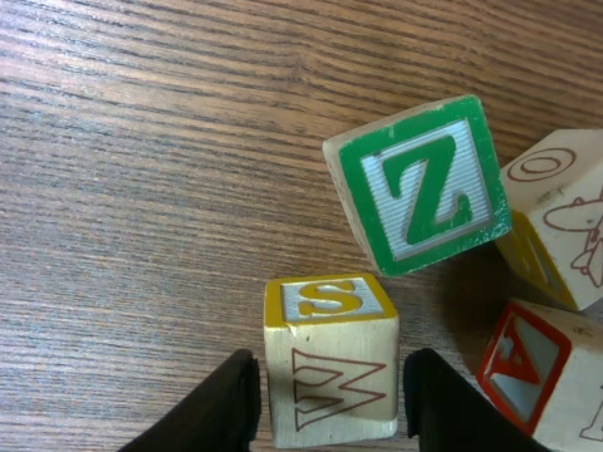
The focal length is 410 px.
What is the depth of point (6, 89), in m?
0.10
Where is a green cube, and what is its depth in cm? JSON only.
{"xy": [415, 170], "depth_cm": 8.1}
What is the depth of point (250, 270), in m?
0.11
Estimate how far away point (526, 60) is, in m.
0.11
